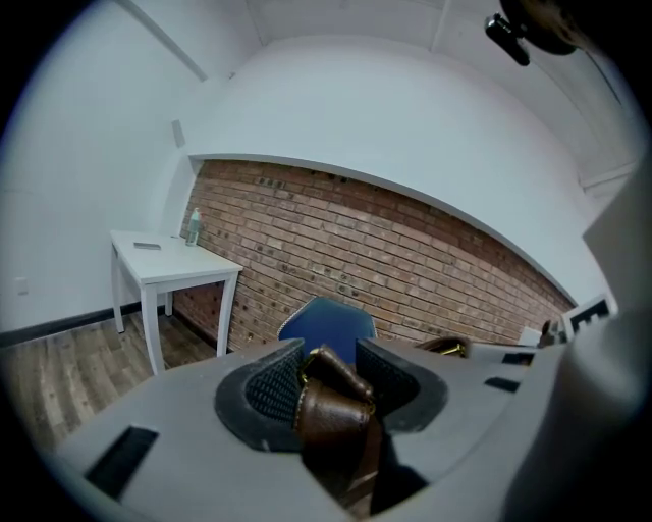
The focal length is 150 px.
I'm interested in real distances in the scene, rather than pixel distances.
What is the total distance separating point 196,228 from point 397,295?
1340 millimetres

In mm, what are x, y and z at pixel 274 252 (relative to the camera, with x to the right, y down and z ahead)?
(-308, -49, 865)

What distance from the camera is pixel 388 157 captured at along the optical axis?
0.628 metres

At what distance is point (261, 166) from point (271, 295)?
83.3 cm

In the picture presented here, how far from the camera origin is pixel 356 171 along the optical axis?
2.160ft

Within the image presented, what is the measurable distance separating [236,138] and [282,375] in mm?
1220

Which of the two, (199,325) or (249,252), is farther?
(199,325)

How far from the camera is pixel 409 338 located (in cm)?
76.2

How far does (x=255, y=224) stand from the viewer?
0.882 m

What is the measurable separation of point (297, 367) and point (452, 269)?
0.954m

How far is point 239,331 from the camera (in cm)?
91.8

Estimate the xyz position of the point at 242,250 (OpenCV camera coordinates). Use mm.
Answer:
(-534, -67, 897)

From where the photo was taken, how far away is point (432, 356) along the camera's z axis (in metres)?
0.067

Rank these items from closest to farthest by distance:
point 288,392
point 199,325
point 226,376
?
point 226,376
point 288,392
point 199,325

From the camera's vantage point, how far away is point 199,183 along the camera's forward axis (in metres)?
0.964

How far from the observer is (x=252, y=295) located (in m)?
0.893

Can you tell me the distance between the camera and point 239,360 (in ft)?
0.220

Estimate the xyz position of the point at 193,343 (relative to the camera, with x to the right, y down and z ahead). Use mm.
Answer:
(-1059, 649, 891)

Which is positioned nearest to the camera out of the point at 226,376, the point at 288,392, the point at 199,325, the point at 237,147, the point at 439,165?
the point at 226,376

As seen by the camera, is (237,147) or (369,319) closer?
(369,319)

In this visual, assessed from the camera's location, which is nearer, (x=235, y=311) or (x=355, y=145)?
(x=355, y=145)

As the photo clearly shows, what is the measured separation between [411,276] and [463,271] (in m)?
0.332

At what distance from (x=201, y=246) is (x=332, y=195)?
101.4 cm
